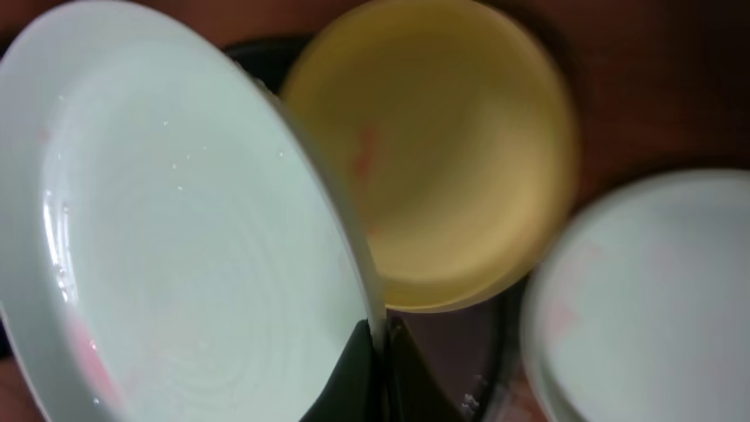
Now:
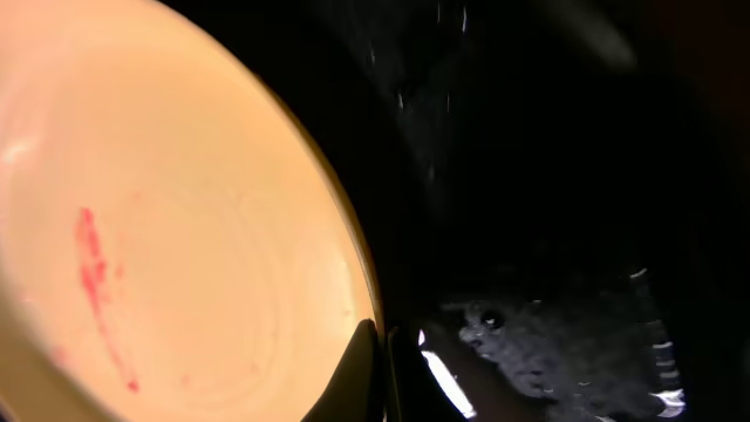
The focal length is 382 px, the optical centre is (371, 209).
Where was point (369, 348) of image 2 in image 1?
on the gripper
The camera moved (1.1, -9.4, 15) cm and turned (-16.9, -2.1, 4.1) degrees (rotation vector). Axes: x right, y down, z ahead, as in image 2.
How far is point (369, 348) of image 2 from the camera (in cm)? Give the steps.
Match in image 1: it moves with the camera, so can't triangulate
Depth ≈ 7.6 cm
